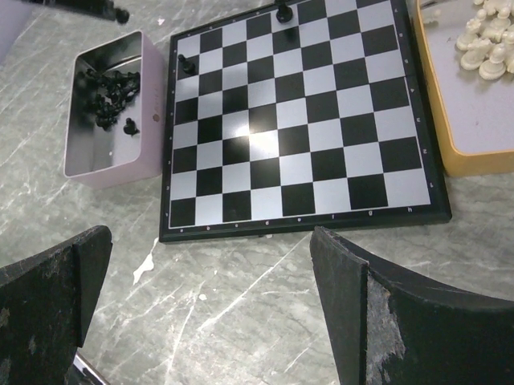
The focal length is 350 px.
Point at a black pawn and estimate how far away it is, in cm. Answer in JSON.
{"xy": [189, 67], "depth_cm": 43.8}
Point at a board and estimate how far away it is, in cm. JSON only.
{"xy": [300, 146], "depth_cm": 35.3}
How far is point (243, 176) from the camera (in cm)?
36.8
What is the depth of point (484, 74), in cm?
31.5
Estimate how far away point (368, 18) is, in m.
0.367
